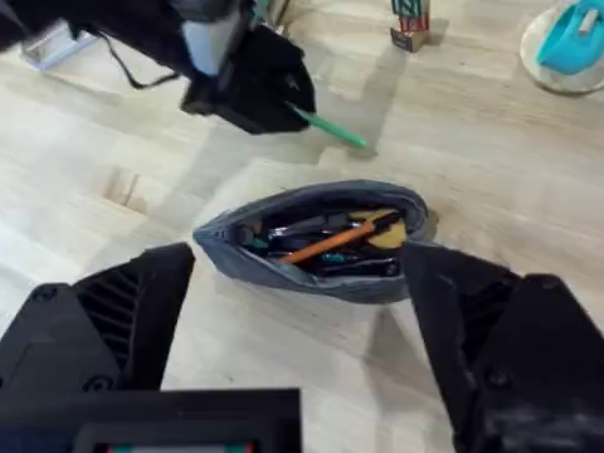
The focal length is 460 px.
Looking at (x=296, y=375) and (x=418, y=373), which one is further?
(x=296, y=375)

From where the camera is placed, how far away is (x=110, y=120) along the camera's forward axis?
63.3 cm

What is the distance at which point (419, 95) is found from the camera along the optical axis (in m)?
0.499

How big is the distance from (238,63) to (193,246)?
0.234 metres

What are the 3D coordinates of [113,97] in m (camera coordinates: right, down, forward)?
(-0.265, -0.182, 0.641)

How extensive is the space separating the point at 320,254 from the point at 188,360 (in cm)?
19.4

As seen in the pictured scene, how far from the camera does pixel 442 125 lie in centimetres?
48.3

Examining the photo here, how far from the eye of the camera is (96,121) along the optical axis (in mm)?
641

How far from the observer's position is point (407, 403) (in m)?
0.428

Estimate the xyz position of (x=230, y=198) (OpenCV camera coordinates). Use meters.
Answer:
(-0.084, -0.033, 0.541)

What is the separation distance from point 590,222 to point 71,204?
605 mm

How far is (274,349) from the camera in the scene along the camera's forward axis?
47.9 cm

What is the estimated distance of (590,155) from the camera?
0.432 m

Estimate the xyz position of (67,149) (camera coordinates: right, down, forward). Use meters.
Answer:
(-0.333, -0.110, 0.645)

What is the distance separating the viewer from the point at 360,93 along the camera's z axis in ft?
1.713

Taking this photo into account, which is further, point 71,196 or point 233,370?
point 71,196

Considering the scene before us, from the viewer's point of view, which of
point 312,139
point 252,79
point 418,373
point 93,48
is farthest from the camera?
point 93,48

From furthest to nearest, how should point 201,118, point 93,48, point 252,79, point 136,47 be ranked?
point 93,48, point 201,118, point 252,79, point 136,47

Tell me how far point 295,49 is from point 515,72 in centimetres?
22.9

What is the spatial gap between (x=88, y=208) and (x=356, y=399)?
0.417 meters

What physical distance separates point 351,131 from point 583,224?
0.243m

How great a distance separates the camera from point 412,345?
0.439m

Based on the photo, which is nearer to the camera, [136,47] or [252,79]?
[136,47]
